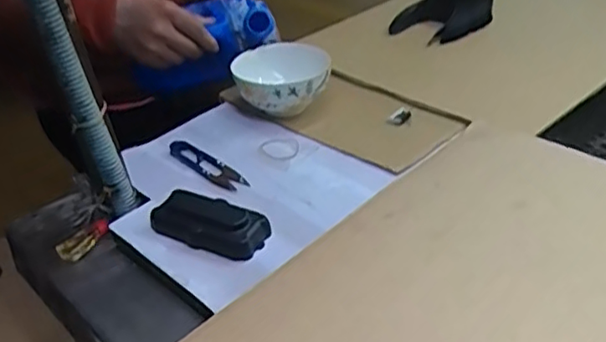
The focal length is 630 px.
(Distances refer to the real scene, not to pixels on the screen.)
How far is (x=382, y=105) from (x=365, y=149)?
0.220ft

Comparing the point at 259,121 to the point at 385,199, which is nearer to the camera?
the point at 385,199

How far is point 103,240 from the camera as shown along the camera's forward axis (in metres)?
0.622

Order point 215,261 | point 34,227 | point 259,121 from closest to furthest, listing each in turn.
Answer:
point 215,261 → point 34,227 → point 259,121

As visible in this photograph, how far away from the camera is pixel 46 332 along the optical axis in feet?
2.818

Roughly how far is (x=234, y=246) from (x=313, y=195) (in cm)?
10.8

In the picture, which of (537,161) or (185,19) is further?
(185,19)

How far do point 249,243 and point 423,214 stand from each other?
17.7cm

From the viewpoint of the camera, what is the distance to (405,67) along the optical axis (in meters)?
0.809

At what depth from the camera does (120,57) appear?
0.798m

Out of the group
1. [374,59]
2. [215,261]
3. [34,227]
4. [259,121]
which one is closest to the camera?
[215,261]

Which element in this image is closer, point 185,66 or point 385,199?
point 385,199

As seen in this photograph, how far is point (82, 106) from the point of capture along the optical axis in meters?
0.560

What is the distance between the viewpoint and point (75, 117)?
559 millimetres

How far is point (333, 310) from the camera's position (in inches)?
14.62

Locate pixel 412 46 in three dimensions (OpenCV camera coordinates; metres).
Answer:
(0.148, -0.169, 0.861)

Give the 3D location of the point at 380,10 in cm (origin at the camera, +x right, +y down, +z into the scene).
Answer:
(11.7, -24.2, 95.5)

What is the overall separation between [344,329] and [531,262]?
12.6 centimetres

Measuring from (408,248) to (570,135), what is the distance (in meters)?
0.434

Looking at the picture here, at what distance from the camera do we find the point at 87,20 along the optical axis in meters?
0.647

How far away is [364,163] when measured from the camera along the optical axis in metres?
0.657

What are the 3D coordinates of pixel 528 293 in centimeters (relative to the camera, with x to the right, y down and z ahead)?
(13.2, 7.2, 37.0)

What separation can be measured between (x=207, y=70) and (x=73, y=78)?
25.5 centimetres
